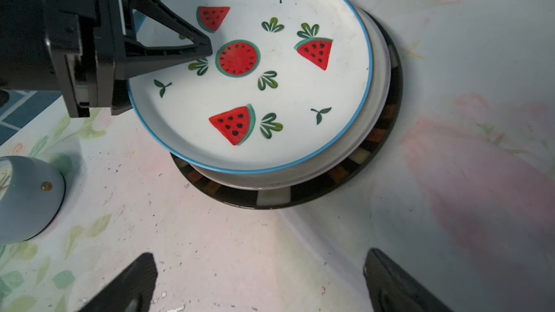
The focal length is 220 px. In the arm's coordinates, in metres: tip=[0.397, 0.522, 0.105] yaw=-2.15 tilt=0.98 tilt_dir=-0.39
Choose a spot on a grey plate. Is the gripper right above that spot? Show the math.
Grey plate: at (284, 178)
Where the gripper would land: (284, 262)
Error right in the picture: about 0.010 m
Error up in the picture: about 0.051 m
Picture right, in the arm's axes = (cos(yaw), sin(yaw)) = (cos(-2.15), sin(-2.15)) = (-0.547, -0.837)
Picture up, in the arm's axes = (-sin(yaw), cos(yaw)) = (0.837, -0.547)
Move = error right * picture right + error up * picture up = 0.010 * (-0.547, -0.837) + 0.051 * (0.837, -0.547) = (0.037, -0.036) m
Target = tip + move = (0.397, 0.522) + (0.037, -0.036) = (0.434, 0.486) m
Distance to move = sqrt(0.037^2 + (-0.036)^2) = 0.052 m
Lined up (within 0.02 m)? 0.052 >= 0.02, so no
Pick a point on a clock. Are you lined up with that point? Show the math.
Clock: at (6, 199)
Where the gripper would land: (284, 262)
Error right in the picture: about -0.262 m
Error up in the picture: about 0.053 m
Picture right, in the arm's axes = (cos(yaw), sin(yaw)) = (cos(-2.15), sin(-2.15)) = (-0.547, -0.837)
Picture up, in the arm's axes = (-sin(yaw), cos(yaw)) = (0.837, -0.547)
Move = error right * picture right + error up * picture up = -0.262 * (-0.547, -0.837) + 0.053 * (0.837, -0.547) = (0.188, 0.190) m
Target = tip + move = (0.397, 0.522) + (0.188, 0.190) = (0.585, 0.712) m
Distance to move = sqrt(0.188^2 + 0.190^2) = 0.267 m
Lined up (within 0.02 m)? 0.267 >= 0.02, so no
